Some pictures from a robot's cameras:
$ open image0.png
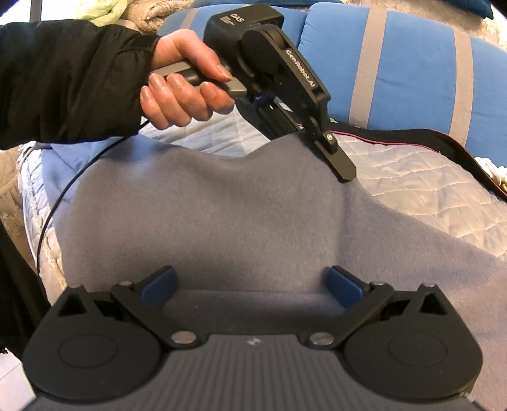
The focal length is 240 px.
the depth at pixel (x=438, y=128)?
0.330 m
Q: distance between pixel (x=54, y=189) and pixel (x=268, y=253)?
0.295 m
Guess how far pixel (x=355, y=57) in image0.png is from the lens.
0.389 m
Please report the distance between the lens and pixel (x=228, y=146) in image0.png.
0.340 m
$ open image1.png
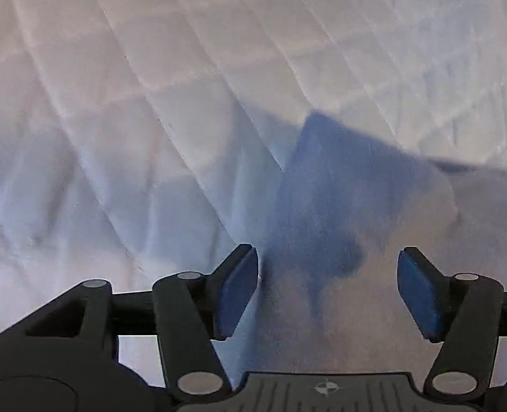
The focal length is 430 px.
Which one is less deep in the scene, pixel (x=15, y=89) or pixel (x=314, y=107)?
Pixel (x=15, y=89)
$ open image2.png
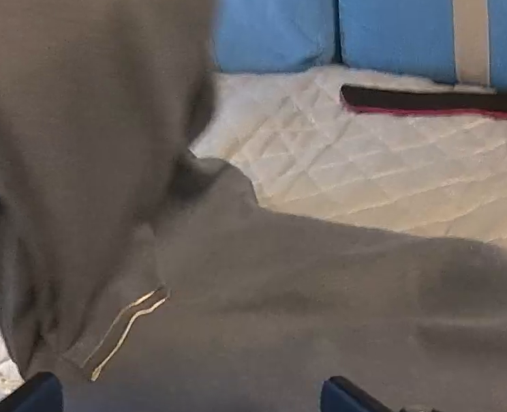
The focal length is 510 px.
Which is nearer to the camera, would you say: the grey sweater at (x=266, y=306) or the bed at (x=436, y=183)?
The grey sweater
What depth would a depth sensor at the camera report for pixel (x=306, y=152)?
0.516 m
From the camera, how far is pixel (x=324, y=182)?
0.461 m
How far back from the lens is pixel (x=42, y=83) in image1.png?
0.176 m
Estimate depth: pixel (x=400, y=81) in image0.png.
0.349 m
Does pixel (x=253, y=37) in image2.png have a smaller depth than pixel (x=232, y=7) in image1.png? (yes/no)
No
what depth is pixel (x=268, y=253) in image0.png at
0.138 m
